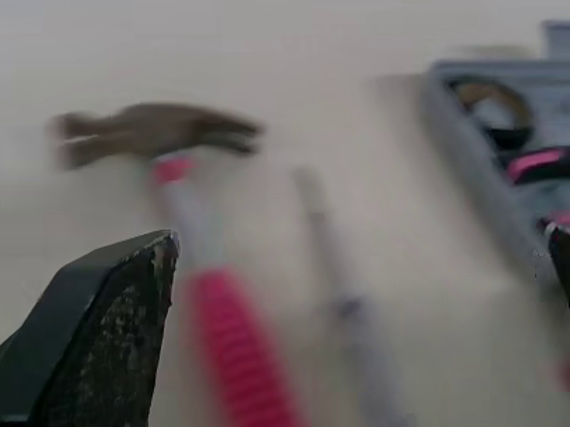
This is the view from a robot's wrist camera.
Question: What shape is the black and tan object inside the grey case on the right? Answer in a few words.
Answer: A round ring

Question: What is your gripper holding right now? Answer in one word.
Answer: Nothing

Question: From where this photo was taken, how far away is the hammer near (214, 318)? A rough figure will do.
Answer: 16 cm.

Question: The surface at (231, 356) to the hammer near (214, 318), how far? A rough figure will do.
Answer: 1 cm.

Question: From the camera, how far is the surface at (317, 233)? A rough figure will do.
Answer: 19 cm.

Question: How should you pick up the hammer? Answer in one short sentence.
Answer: Grip it firmly around the handle, allowing for the heavy metal head at the other end.

